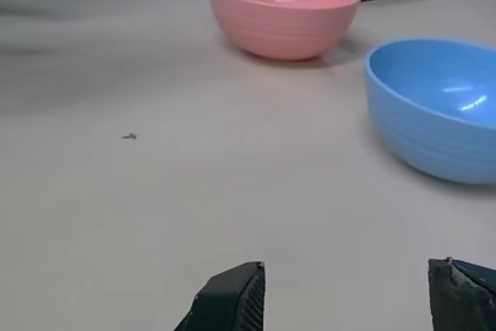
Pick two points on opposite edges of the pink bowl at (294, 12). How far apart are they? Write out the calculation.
Physical span ≈ 11.0 cm
Opposite edges: (214, 12), (355, 12)
Apparent span = 355 - 214 = 141 px
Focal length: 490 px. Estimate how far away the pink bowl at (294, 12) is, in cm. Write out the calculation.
Depth = focal length · physical span / apparent span = 490 · 11.0 / 141 = 38.2 cm
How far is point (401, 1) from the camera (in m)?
0.60
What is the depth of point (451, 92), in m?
0.33
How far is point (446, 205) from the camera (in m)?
0.27
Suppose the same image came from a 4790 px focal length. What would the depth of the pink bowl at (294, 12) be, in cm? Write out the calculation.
Depth = focal length · physical span / apparent span = 4790 · 11.0 / 141 = 373.7 cm
